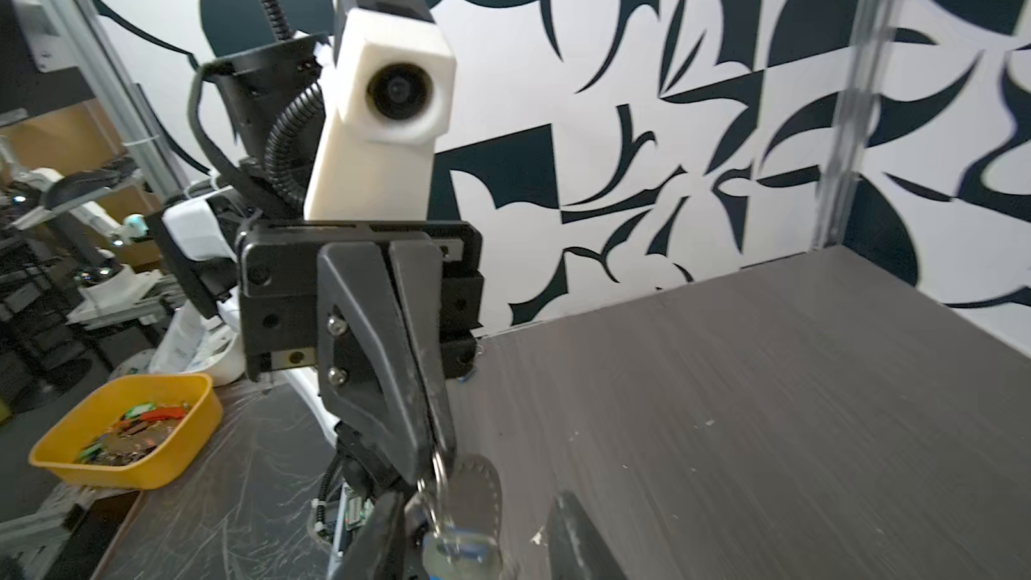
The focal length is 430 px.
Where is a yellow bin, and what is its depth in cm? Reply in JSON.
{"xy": [133, 389], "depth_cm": 73.2}
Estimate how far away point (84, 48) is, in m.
0.52
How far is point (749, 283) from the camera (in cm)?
70.4
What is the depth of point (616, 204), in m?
0.73
